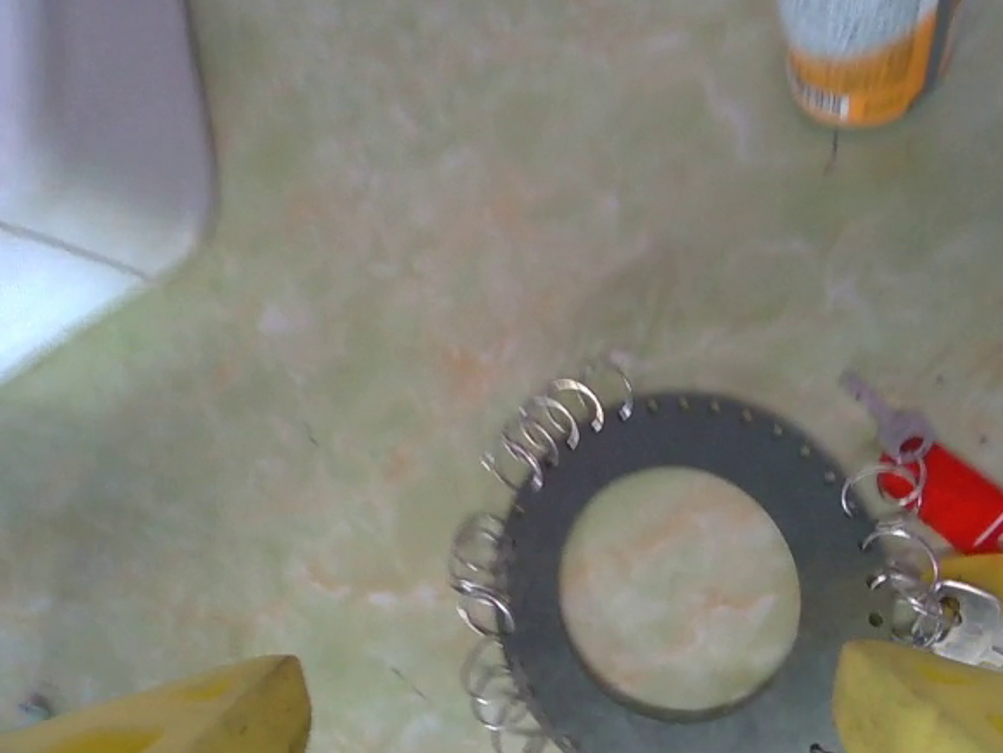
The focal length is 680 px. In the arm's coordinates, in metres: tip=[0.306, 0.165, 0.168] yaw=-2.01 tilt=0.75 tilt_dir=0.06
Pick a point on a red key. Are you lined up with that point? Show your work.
Red key: at (977, 518)
Where the gripper would land if lowered vertically: (754, 602)
Gap right in the picture ≈ 0.069 m
Gap up in the picture ≈ 0.025 m
Picture right, in the arm's axes = (cos(yaw), sin(yaw)) = (cos(-2.01), sin(-2.01)) = (-0.425, -0.905)
Picture up, in the arm's axes = (-sin(yaw), cos(yaw)) = (0.905, -0.425)
Move = gap right × picture right + gap up × picture up = 0.069 × (-0.425, -0.905) + 0.025 × (0.905, -0.425) = (-0.007, -0.073) m
Target = tip + move = (0.306, 0.165) + (-0.007, -0.073) = (0.299, 0.092) m
Distance to move = √((-0.007)² + (-0.073)²) = 0.073 m
Lined up (within 0.02 m)? 0.073 ≥ 0.02, so no
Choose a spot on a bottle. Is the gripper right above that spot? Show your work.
Bottle: at (867, 59)
Where the gripper would land if lowered vertically: (754, 602)
Gap right in the picture ≈ 0.053 m
Gap up in the picture ≈ 0.158 m
Picture right, in the arm's axes = (cos(yaw), sin(yaw)) = (cos(-2.01), sin(-2.01)) = (-0.425, -0.905)
Picture up, in the arm's axes = (-sin(yaw), cos(yaw)) = (0.905, -0.425)
Move = gap right × picture right + gap up × picture up = 0.053 × (-0.425, -0.905) + 0.158 × (0.905, -0.425) = (0.120, -0.115) m
Target = tip + move = (0.306, 0.165) + (0.120, -0.115) = (0.426, 0.050) m
Distance to move = √(0.120² + (-0.115)²) = 0.166 m
Lined up (within 0.02 m)? 0.166 ≥ 0.02, so no
